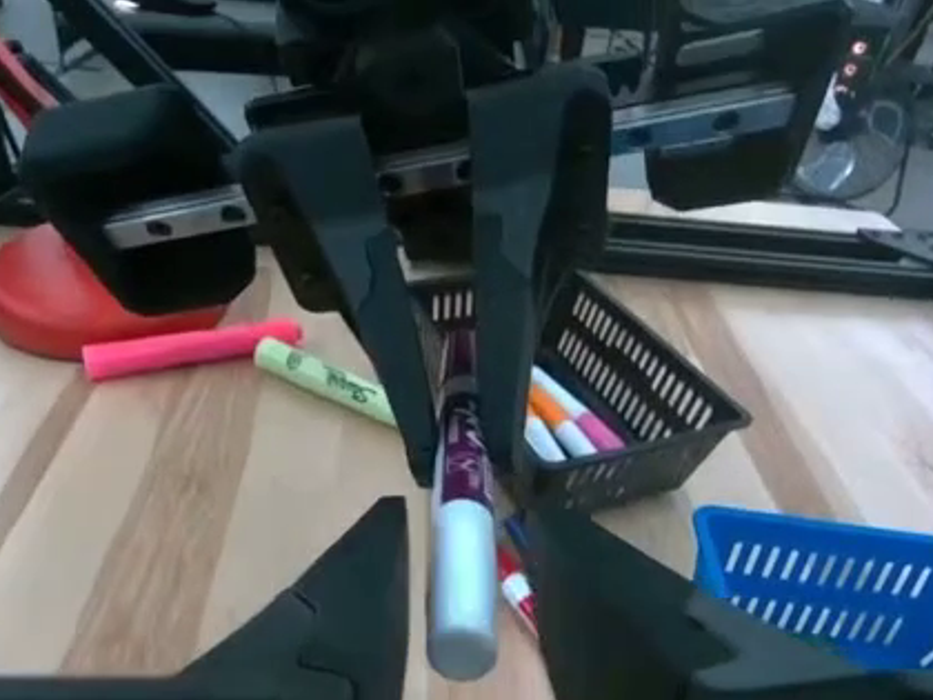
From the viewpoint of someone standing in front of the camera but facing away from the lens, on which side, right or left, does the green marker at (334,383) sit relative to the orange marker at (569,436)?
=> Left
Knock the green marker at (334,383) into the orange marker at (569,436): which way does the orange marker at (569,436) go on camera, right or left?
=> Right
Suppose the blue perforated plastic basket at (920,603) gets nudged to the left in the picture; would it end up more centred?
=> Yes
